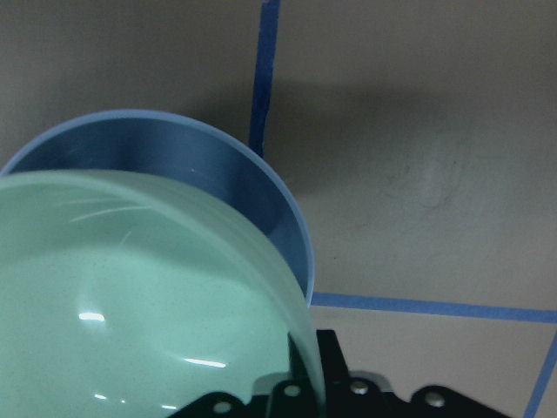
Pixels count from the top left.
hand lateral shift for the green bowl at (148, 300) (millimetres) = 75 to the left
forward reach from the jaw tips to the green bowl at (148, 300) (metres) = 0.030
